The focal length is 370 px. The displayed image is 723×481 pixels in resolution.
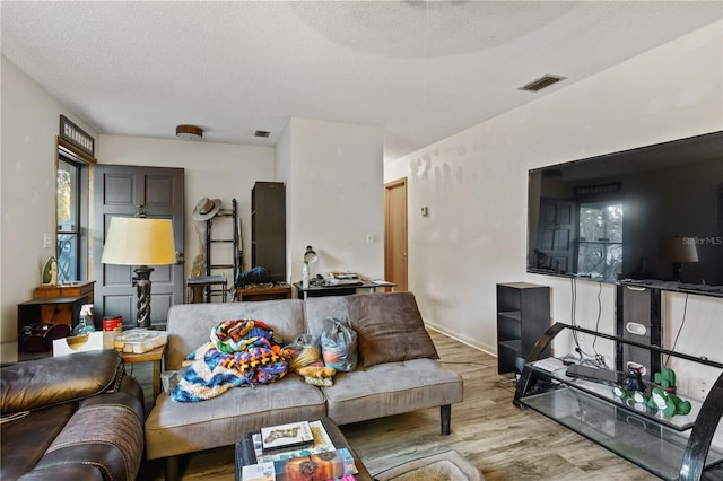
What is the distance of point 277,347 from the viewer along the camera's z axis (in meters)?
2.21

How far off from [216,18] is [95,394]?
211cm

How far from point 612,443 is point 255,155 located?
194 inches

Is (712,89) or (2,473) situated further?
(712,89)

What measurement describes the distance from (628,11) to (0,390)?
3.73m

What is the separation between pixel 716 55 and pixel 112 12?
3568 mm

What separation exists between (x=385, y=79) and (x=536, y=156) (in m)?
1.56

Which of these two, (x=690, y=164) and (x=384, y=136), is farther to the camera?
(x=384, y=136)

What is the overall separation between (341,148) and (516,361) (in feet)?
9.08

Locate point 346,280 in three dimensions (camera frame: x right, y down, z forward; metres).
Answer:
(-0.16, 0.41, 3.84)

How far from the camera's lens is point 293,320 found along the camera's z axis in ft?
8.13

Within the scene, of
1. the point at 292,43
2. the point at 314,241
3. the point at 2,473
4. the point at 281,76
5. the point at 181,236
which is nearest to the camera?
the point at 2,473

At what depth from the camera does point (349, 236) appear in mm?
4191

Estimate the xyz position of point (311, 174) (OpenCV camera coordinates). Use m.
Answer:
(-0.54, -0.71, 4.02)

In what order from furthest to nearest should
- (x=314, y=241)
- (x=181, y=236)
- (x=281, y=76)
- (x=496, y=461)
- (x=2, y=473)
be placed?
1. (x=181, y=236)
2. (x=314, y=241)
3. (x=281, y=76)
4. (x=496, y=461)
5. (x=2, y=473)

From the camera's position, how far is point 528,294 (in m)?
3.20

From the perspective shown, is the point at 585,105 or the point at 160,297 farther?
the point at 160,297

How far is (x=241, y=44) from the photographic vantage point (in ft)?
8.11

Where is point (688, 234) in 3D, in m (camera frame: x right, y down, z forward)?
(1.91, -0.04, 2.17)

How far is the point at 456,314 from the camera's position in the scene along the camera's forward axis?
4.52 meters

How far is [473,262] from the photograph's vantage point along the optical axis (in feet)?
13.8

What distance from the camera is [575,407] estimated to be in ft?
8.64

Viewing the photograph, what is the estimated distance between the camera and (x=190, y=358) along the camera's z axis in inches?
85.0
